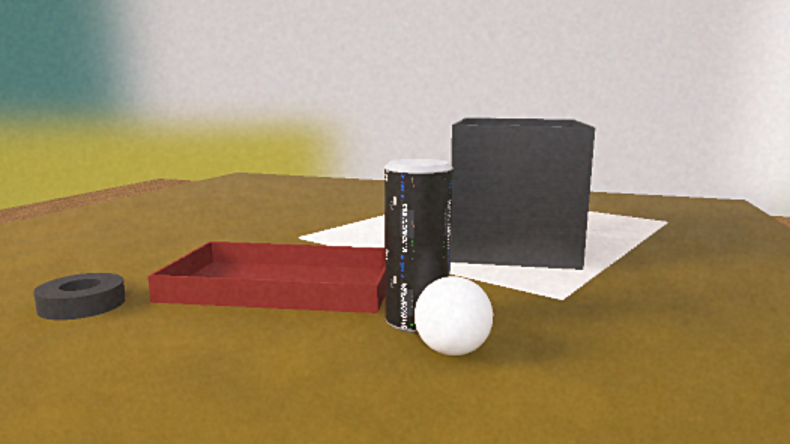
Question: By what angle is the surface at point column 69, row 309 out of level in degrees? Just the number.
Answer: 90

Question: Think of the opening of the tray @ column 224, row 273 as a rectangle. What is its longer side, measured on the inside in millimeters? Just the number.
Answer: 202

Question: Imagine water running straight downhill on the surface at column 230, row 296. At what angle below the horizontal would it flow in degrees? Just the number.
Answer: 90

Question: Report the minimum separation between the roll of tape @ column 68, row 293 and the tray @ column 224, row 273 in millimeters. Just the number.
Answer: 23

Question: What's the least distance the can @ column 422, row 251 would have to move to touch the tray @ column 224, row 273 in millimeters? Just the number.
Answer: 12

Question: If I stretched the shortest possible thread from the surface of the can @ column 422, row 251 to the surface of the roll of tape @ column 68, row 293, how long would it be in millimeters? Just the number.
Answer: 239

